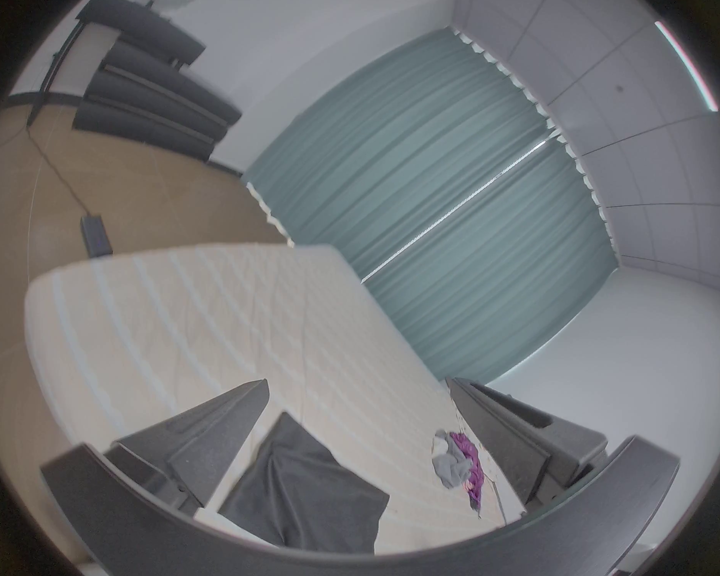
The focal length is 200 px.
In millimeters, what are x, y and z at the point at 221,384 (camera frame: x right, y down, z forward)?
(-222, 156, 262)

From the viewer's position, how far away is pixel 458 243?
1.55 m

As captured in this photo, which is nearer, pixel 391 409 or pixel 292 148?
pixel 391 409

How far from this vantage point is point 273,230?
5.670 feet

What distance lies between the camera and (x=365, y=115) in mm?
1447

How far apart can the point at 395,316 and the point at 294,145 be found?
1891 mm

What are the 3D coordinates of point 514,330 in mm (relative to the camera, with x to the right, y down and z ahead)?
(1488, 414, 1604)

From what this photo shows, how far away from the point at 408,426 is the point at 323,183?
1847mm

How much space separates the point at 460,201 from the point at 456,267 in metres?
0.56

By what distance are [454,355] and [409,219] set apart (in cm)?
133.0

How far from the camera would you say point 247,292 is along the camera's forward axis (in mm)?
442

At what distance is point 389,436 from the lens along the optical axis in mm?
528

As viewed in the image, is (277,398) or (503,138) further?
(503,138)

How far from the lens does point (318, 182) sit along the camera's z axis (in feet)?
5.44

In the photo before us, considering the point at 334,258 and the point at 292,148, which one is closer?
the point at 334,258

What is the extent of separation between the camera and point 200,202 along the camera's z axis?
1.03m

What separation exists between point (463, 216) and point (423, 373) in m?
1.28

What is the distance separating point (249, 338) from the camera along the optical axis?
368 mm

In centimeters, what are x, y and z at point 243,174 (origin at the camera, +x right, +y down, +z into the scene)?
(-122.1, -118.2, 172.9)

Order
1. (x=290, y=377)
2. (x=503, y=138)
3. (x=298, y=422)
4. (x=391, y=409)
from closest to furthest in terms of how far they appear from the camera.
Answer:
1. (x=298, y=422)
2. (x=290, y=377)
3. (x=391, y=409)
4. (x=503, y=138)

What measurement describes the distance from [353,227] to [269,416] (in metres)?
1.59

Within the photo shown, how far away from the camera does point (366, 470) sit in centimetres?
36.9

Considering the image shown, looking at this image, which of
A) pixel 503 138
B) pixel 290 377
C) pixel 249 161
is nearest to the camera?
pixel 290 377
